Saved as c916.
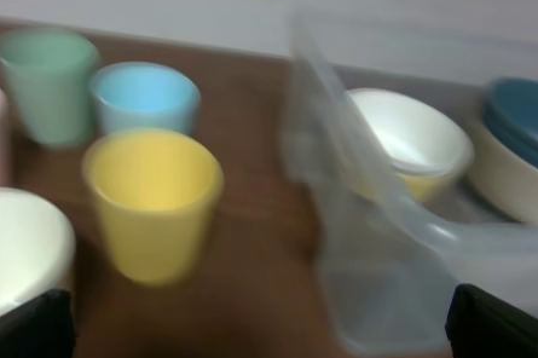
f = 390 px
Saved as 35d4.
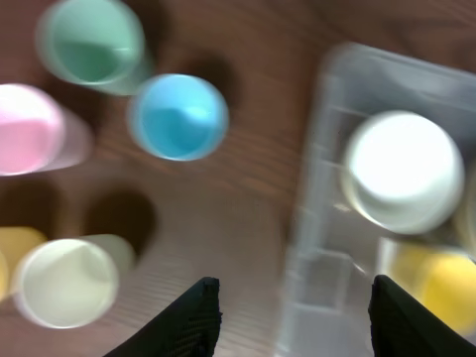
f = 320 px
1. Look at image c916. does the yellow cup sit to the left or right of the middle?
left
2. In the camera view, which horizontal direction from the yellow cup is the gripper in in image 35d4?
right
